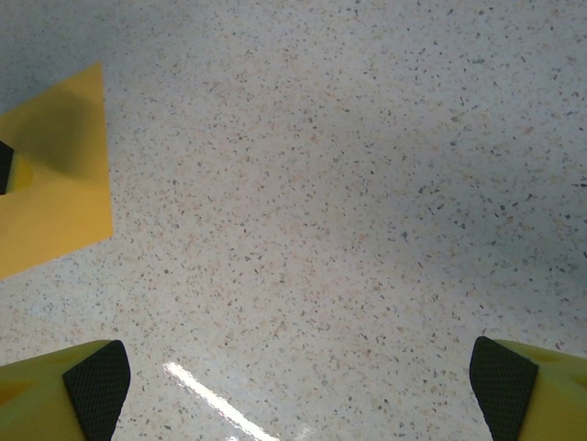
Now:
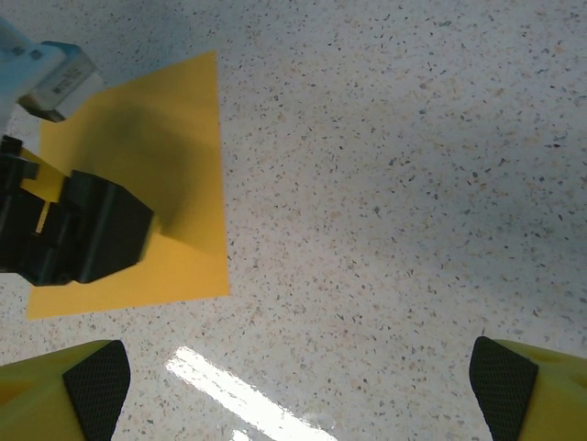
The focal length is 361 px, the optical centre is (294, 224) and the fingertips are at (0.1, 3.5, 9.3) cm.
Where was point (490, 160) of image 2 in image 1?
[517, 194]
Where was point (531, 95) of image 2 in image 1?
[560, 135]
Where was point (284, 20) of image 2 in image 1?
[322, 46]
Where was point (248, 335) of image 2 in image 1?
[271, 348]
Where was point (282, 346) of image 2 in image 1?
[304, 361]
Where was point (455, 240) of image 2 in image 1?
[480, 269]
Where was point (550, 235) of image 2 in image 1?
[575, 271]
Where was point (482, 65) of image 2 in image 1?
[513, 103]
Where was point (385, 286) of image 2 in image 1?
[410, 309]
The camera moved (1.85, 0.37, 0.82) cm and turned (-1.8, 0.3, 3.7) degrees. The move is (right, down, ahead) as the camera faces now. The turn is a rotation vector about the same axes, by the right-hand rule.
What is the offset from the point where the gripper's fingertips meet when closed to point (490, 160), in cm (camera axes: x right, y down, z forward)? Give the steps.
Same point in image 1: (517, 194)
Lens distortion: small, but the parallax is too slight for a reliable depth
Estimated depth ≈ 20.4 cm
Right of the camera = (x − centre x) × depth / focal length = (490 − 294) × 20.4 / 361 = 11.1 cm
Down from the camera = (y − centre y) × depth / focal length = (160 − 224) × 20.4 / 361 = -3.6 cm
Offset = (right, down, depth) − fingertips = (11.1, -3.6, 20.4) − (0.1, 3.5, 9.3) = (11.0, -7.1, 11.1) cm
Is that point where the fingertips would close? no
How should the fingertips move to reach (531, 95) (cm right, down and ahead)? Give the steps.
Same point in image 1: (560, 135)
Lens distortion: small
With the camera's turn undone = (560, 135) rotated by (1.8, -0.3, -3.7) degrees = (553, 106)
Parallax in x = 553 − 531 = 22 px
Pixels from centre = 553 − 294 = 259 px
Depth = (focal length × move right − pixels from centre × move ahead) / parallax = (361 × 1.85 − 259 × 0.82) / 22 = (667.85 − 212.38) / 22 = 455.47 / 22 = 20.7 cm
Right of the camera ≈ 13.8 cm
Down from the camera ≈ -7.5 cm
Offset = (right, down, depth) − fingertips = (13.8, -7.5, 20.7) − (0.1, 3.5, 9.3) = (13.7, -11.0, 11.4) cm
Is that point where the fingertips would close? no
